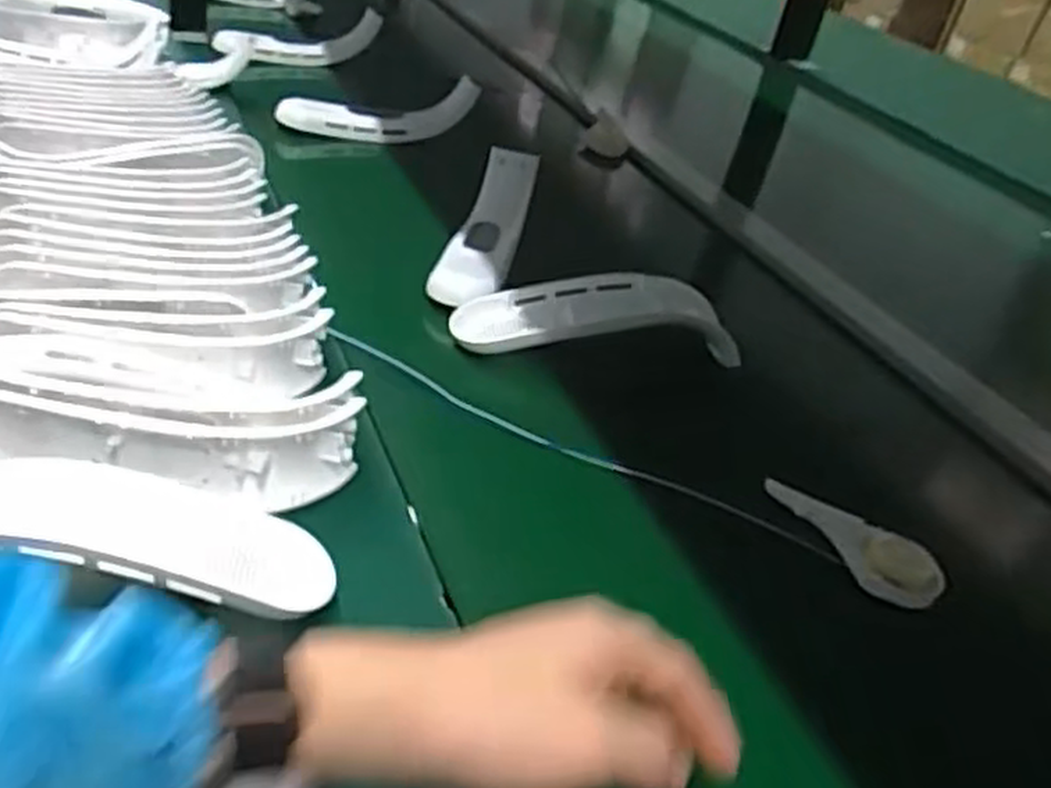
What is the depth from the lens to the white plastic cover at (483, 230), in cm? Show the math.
Opposite edges: (528, 153), (451, 308)
Actual span across the view ≈ 13.5 cm
Span in pixels = √((528 − 451)² + (308 − 153)²) = 173 px
Focal length ≈ 940 px
Distance = focal length × actual span / span in pixels = 940 × 13.5 / 173 = 73.4 cm
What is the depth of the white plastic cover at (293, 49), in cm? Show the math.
Opposite edges: (212, 48), (383, 23)
Actual span across the view ≈ 21.0 cm
Span in pixels = √((383 − 212)² + (48 − 23)²) = 173 px
Distance = focal length × actual span / span in pixels = 940 × 21.0 / 173 = 114.1 cm
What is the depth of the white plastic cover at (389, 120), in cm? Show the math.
Opposite edges: (273, 117), (481, 93)
Actual span across the view ≈ 21.3 cm
Span in pixels = √((481 − 273)² + (117 − 93)²) = 209 px
Distance = focal length × actual span / span in pixels = 940 × 21.3 / 209 = 95.8 cm
